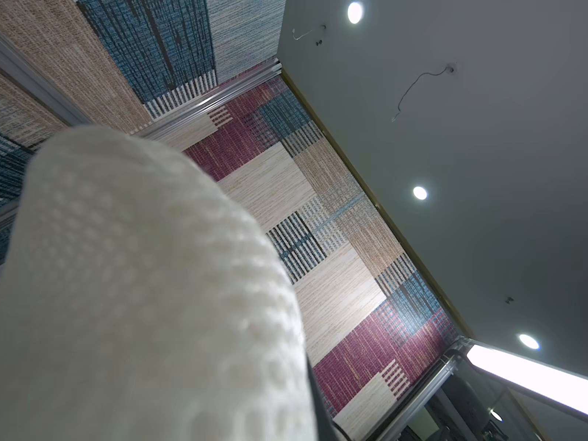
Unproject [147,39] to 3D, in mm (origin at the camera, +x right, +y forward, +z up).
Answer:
(-299, 488, 346)

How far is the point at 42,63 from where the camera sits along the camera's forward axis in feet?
1.349

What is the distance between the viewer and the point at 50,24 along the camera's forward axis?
375mm

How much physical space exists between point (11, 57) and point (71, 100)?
0.438 feet

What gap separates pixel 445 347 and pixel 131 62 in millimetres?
1084

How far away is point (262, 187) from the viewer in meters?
0.739

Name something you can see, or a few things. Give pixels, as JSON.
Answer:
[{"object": "laundry bag", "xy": [138, 287]}]

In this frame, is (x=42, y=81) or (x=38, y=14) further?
(x=42, y=81)

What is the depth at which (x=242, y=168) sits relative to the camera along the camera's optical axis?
739 millimetres

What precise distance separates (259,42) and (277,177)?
35.9 cm

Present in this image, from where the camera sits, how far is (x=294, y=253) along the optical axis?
0.725 m

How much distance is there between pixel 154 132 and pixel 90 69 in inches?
9.08

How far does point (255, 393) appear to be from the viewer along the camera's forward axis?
61 mm

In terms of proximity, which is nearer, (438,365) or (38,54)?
(38,54)

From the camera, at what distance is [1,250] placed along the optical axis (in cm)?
59.8

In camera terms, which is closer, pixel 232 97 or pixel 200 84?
pixel 200 84

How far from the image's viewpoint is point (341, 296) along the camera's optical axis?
2.400 feet

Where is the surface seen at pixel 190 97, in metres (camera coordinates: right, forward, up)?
(-0.300, 0.697, 0.333)
